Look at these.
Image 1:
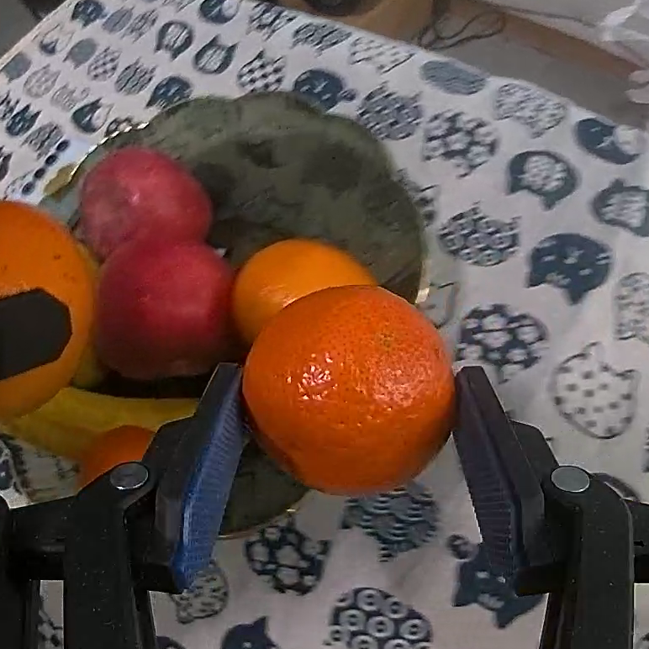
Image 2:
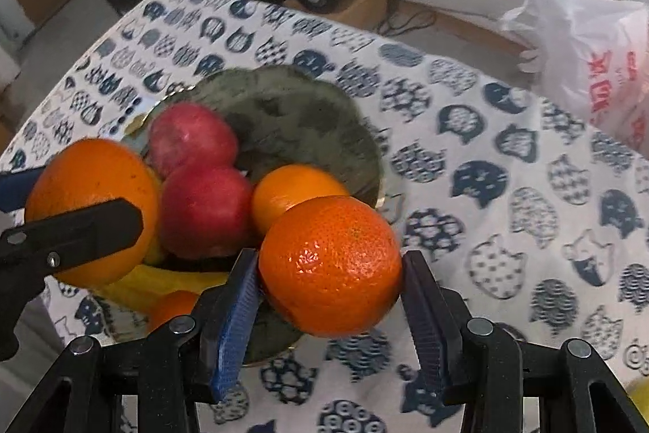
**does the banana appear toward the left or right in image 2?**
left

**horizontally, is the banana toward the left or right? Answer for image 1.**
left

